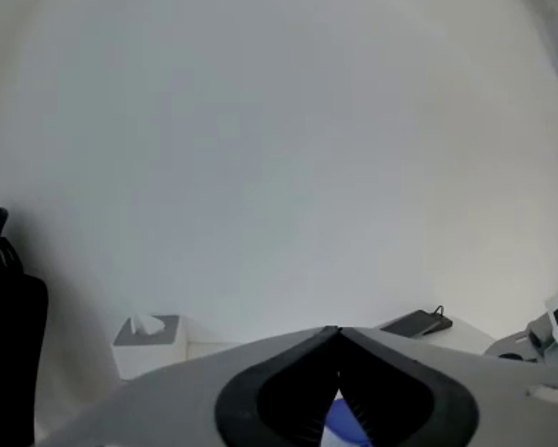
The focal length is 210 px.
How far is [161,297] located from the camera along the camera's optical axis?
1.469 ft

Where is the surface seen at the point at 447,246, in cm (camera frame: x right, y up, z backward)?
(45.8, -6.5, -47.3)

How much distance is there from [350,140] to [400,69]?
272 mm

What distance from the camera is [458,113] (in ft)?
1.492

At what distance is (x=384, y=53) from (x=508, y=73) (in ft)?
2.205

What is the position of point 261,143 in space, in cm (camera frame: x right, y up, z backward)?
(-3.9, 16.4, -43.8)

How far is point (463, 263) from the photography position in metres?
0.480

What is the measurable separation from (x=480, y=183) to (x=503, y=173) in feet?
0.504

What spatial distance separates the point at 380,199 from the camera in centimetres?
45.6

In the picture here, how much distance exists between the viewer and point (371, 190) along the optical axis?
1.487 ft

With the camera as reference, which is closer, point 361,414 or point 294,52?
point 361,414

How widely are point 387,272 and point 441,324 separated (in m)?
0.214

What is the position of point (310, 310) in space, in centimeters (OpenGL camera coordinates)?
(6.6, -19.9, -46.6)

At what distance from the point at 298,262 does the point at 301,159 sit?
0.718 feet

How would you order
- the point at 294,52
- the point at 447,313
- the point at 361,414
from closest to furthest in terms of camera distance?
1. the point at 361,414
2. the point at 294,52
3. the point at 447,313

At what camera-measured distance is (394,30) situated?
1.401ft

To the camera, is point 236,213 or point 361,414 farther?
point 236,213

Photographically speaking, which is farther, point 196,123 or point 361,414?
point 196,123

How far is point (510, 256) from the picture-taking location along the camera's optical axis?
0.494m

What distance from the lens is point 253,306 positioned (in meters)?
0.461

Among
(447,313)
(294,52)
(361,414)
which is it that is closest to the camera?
(361,414)

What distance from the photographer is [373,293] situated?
18.50 inches

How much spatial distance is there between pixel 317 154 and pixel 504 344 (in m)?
0.448
